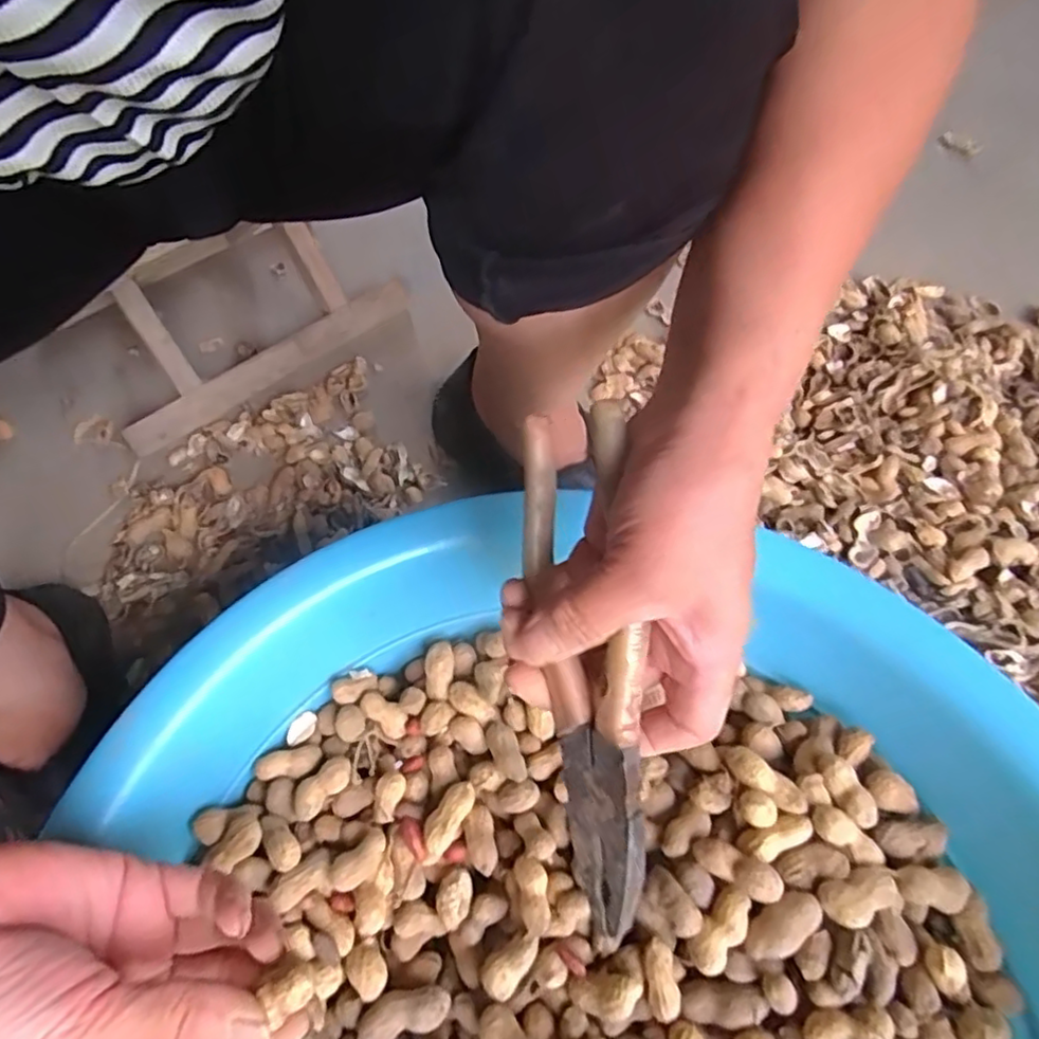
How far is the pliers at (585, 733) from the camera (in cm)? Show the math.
Edges: (545, 422), (602, 949)
Actual size parallel to the image plane ≈ 20.3 cm
Apparent size = √((602 - 545)² + (949 - 422)²) = 530 px
Focal length ≈ 670 px
Distance from the camera = focal length · actual size / apparent size = 670 · 20.3 / 530 = 25.7 cm
